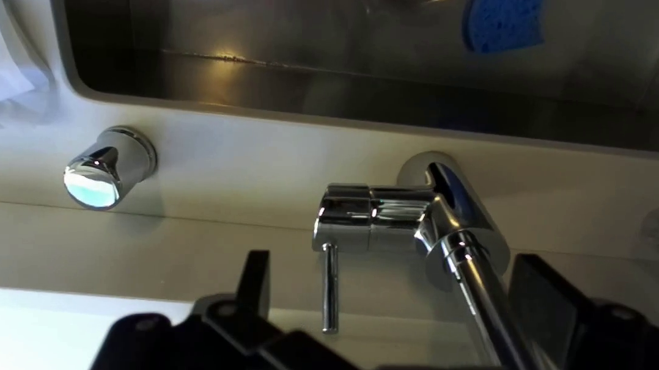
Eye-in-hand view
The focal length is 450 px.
1. In image coordinates where x increases rightward, what sign, negative or positive, does the horizontal displacement from the thin chrome lever to the chrome cap near (112, 168) have?
Negative
2. In which direction, leftward or rightward from the camera, would a sideways sweep of the chrome cap near (112, 168) bring it into contact with the thin chrome lever?
Rightward
